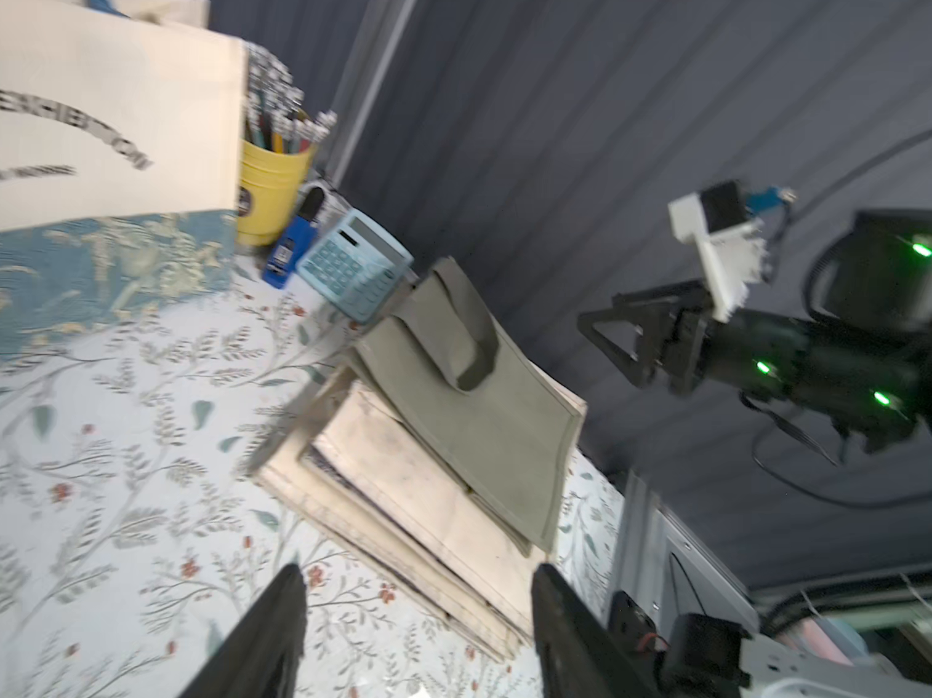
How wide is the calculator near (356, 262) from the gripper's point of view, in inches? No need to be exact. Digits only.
5
